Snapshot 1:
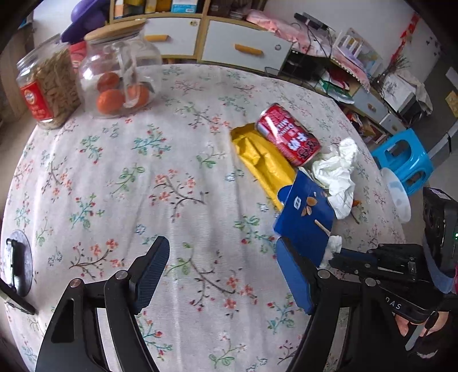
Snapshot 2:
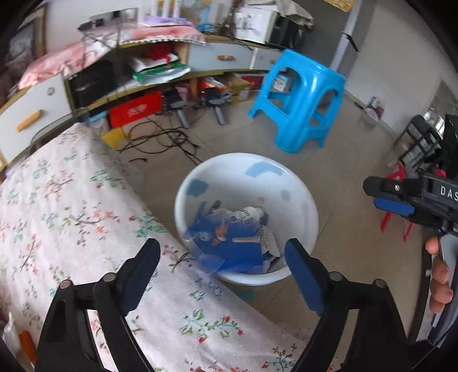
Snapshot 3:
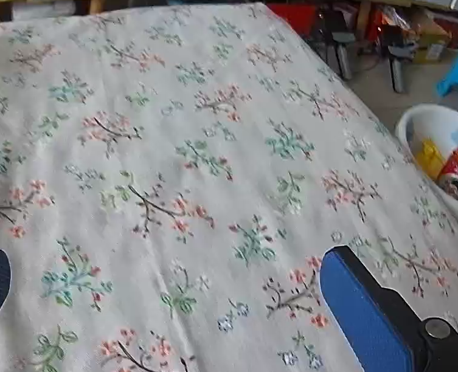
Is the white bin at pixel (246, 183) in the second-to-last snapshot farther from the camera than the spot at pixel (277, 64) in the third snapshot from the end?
no
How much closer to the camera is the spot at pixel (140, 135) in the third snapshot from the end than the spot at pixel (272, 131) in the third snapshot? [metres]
0.162
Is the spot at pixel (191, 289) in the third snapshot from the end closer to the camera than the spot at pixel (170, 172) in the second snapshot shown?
yes
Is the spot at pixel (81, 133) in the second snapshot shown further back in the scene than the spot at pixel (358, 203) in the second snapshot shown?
no
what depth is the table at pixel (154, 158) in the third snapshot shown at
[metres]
0.306
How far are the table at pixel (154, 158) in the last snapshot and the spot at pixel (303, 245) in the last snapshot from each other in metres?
0.140
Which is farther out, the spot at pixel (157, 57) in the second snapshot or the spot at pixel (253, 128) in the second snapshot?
spot at pixel (253, 128) in the second snapshot
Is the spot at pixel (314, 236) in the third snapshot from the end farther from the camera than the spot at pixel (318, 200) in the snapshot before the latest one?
no
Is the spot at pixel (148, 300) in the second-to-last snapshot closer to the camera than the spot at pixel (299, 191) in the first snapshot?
yes
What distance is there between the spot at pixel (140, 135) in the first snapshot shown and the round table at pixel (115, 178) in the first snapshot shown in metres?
0.065
